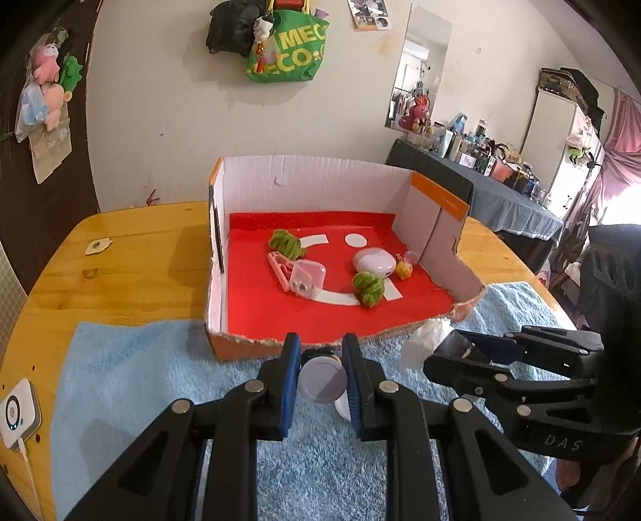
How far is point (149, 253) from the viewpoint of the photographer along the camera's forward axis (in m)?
0.278

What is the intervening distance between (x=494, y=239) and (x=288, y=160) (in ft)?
1.676

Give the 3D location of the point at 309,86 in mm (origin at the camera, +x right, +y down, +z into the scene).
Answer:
(-61, -956, 957)

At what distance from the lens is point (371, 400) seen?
0.241ft

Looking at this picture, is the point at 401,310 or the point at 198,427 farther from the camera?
the point at 401,310

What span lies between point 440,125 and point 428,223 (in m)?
1.263

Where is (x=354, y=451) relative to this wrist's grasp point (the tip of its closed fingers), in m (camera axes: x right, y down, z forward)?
(0.025, 0.093, 0.017)

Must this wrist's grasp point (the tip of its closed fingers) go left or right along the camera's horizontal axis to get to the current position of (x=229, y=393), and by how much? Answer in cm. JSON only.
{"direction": "left", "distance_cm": 3.1}

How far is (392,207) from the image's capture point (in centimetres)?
36.8

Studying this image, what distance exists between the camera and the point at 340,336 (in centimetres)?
22.1

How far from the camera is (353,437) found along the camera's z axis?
156mm

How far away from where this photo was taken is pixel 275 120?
3.437 ft

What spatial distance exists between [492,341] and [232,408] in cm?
15.6

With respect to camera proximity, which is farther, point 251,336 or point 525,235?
point 525,235

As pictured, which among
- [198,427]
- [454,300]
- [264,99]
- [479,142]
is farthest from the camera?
[479,142]

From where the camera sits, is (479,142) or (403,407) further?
(479,142)

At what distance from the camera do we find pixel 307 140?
45.66 inches

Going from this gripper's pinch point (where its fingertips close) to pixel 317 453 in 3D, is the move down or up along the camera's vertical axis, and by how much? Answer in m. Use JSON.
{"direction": "down", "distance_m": 0.090}

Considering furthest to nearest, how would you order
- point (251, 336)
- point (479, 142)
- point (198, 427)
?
point (479, 142), point (251, 336), point (198, 427)

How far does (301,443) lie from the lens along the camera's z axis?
148 millimetres

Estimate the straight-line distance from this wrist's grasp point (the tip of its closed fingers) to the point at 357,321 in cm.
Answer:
11.3

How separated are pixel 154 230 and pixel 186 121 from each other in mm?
1029

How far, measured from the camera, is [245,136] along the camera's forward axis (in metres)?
1.067

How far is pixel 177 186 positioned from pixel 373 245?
1270mm

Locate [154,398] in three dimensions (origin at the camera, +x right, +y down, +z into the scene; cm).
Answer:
(-13.3, 9.6, 14.5)

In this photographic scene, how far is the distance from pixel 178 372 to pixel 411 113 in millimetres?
1536

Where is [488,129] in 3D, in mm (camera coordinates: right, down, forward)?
(1170, -1041, 1192)
